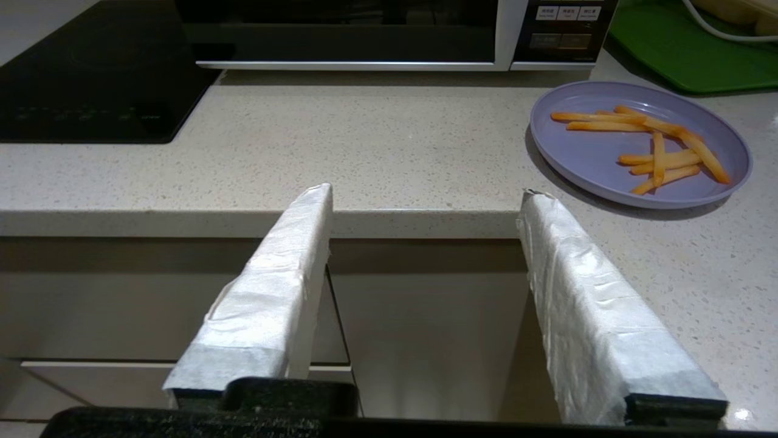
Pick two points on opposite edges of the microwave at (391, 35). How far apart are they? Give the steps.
Physical span ≈ 47.9 cm
Opposite edges: (186, 35), (605, 35)
Span in pixels = 605 - 186 = 419 px
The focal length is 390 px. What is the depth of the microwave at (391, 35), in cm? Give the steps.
Distance = focal length * physical span / span in pixels = 390 * 47.9 / 419 = 44.6 cm
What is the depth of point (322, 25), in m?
0.45
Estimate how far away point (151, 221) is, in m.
0.37
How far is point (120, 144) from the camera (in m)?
0.43
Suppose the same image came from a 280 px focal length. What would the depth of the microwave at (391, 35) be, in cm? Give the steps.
Distance = focal length * physical span / span in pixels = 280 * 47.9 / 419 = 32.0 cm
